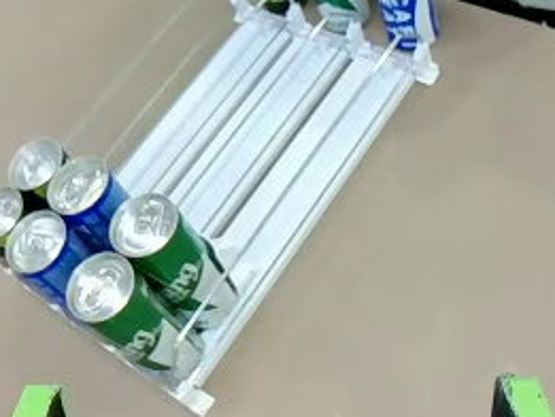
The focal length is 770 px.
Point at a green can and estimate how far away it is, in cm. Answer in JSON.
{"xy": [149, 230], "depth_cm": 52.2}
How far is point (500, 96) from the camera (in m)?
0.682
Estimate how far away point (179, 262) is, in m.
0.538
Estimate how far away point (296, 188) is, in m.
0.674
